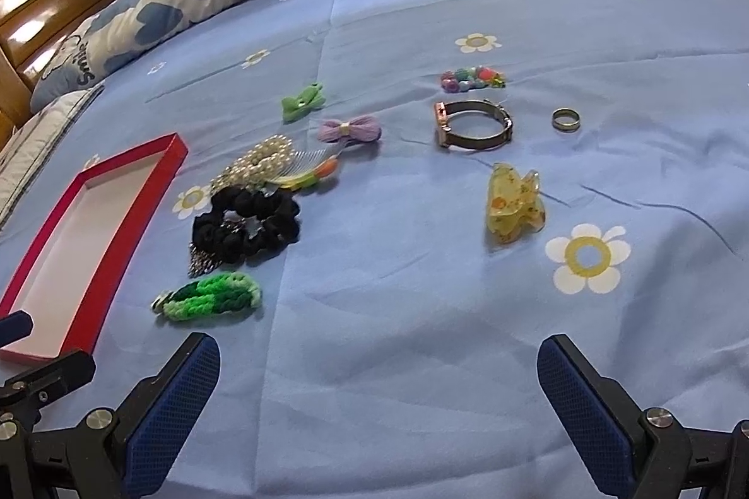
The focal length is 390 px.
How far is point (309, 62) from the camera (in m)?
0.46
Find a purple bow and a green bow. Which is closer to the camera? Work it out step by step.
Purple bow: pixel (363, 129), depth ≈ 28.9 cm
Green bow: pixel (296, 106), depth ≈ 36.8 cm
Depths: 28.9 < 36.8
Closer: purple bow
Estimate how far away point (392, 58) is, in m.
0.40
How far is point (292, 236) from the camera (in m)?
0.26
